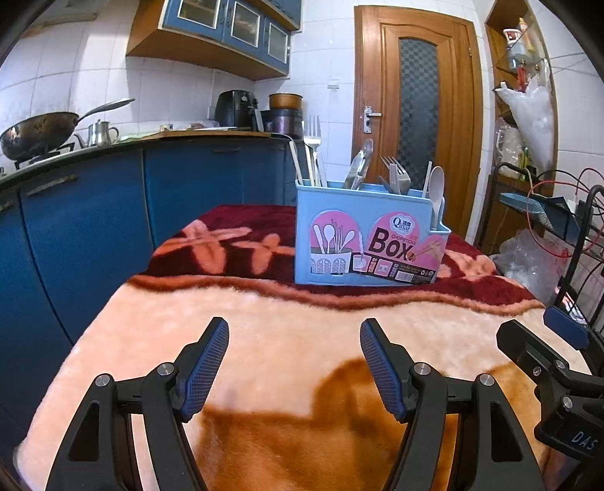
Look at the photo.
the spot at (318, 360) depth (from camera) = 16 centimeters
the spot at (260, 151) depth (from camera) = 104 centimeters
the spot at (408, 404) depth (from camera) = 6 centimeters
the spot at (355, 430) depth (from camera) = 11 centimeters
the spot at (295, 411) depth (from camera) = 12 centimeters
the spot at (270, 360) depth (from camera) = 16 centimeters
